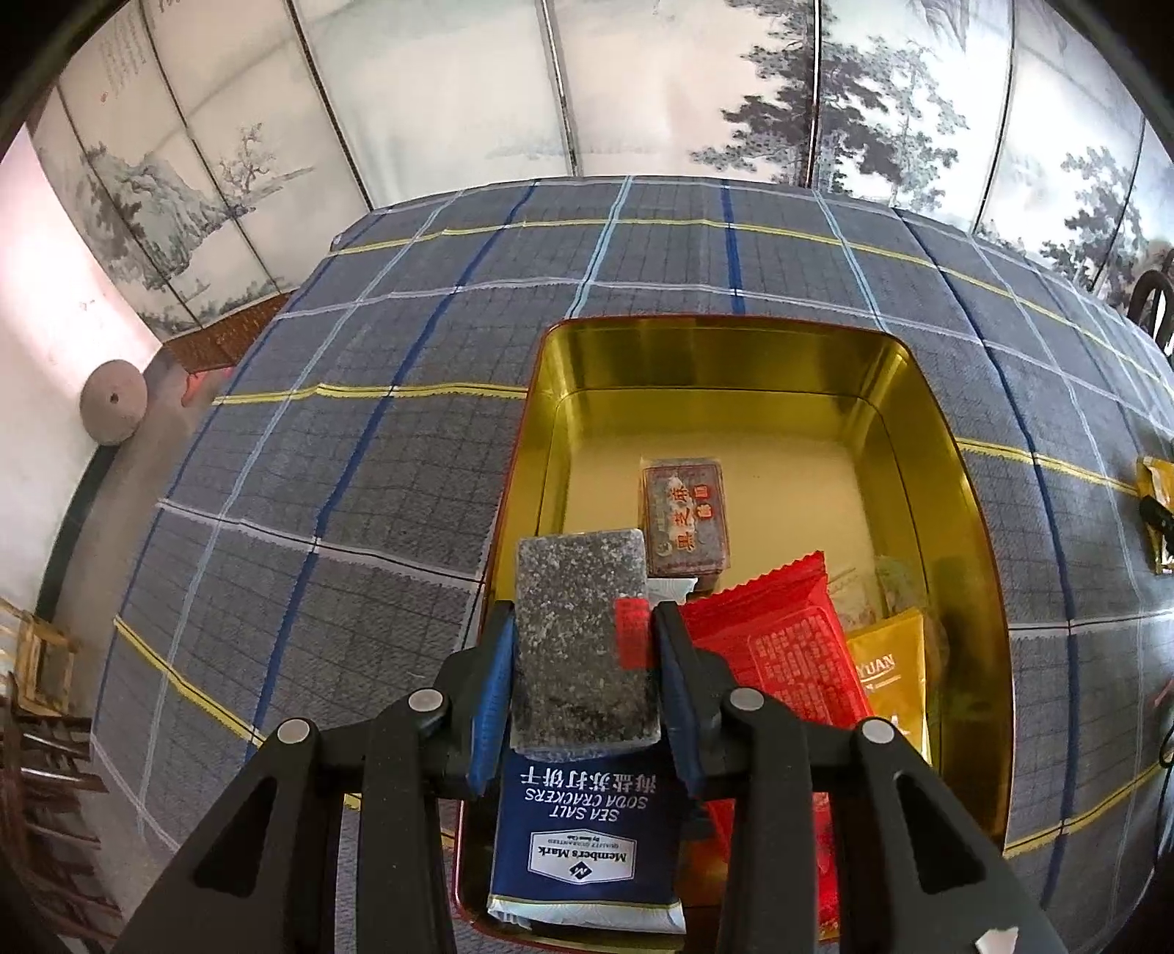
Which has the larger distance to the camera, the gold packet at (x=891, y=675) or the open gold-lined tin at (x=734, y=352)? open gold-lined tin
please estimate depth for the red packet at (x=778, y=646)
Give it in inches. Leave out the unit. 4.3
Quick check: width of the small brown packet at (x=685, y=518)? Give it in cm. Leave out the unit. 3.1
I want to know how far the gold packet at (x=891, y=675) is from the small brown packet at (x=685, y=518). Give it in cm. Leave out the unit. 9.3
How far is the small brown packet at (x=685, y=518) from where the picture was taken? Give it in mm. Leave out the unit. 165
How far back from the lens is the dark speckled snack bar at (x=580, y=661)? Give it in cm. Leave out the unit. 10.0
